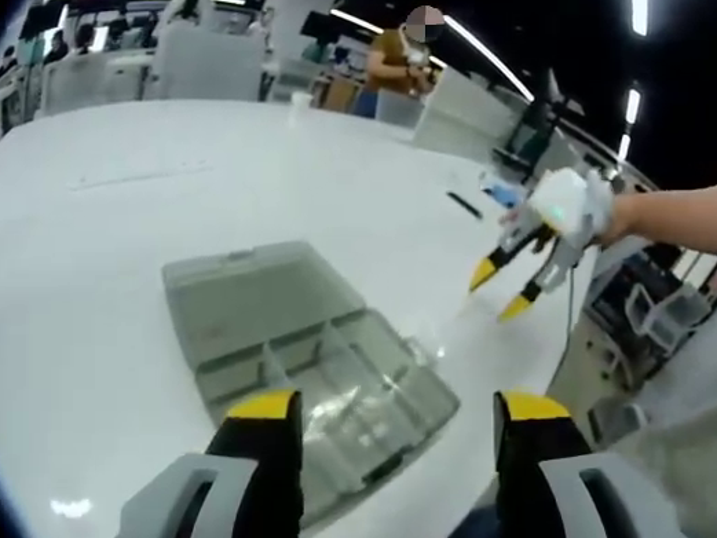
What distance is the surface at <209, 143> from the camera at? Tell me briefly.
The camera is separated from the surface at <209, 143> by 0.526 m.
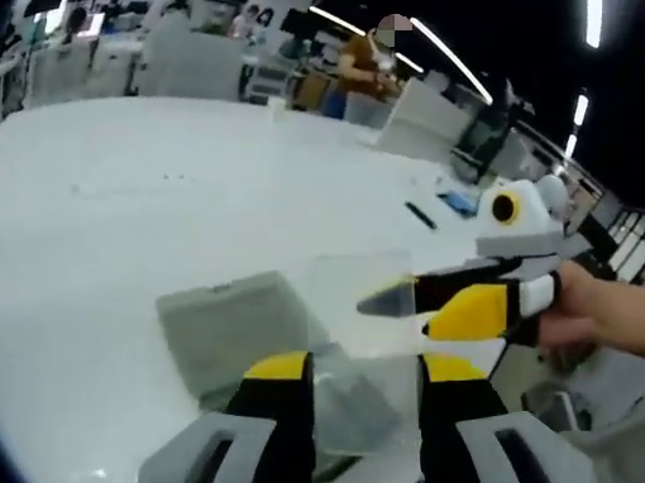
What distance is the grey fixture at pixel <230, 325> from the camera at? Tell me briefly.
The camera is separated from the grey fixture at pixel <230, 325> by 0.279 m.
